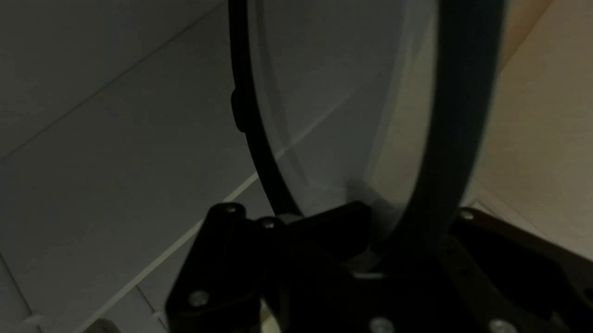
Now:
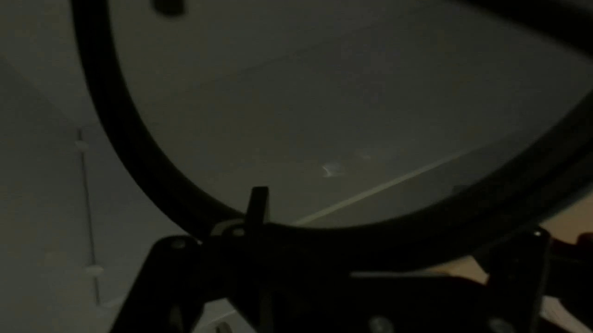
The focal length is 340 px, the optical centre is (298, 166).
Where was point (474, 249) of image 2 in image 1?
on the gripper
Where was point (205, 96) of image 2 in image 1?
[87, 117]
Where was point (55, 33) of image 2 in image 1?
out of view
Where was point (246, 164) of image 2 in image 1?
[149, 173]
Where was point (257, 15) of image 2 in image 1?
[107, 21]
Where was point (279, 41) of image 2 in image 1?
[143, 41]
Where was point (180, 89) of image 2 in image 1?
[58, 117]
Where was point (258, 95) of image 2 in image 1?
[141, 100]
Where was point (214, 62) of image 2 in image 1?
[82, 80]
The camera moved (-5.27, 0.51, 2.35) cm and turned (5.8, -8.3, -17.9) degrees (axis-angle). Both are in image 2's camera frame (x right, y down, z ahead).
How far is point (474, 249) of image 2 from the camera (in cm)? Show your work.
In image 1: it moves with the camera, so can't triangulate
Depth ~ 12.3 cm
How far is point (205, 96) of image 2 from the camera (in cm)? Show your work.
In image 1: (87, 117)
Lens distortion: small
Without the rotation = (87, 117) rotated by (-5.8, 8.3, 17.9) degrees = (170, 104)
Parallax in x = 170 - 205 = -35 px
Pixels from centre = 170 - 298 = -128 px
Depth = (focal length * move right - pixels from centre * move ahead) / parallax = (340 * (-5.27) - (-128) * 2.35) / (-35) = (-1791.8 - (-300.8)) / (-35) = -1491 / (-35) = 42.6 cm
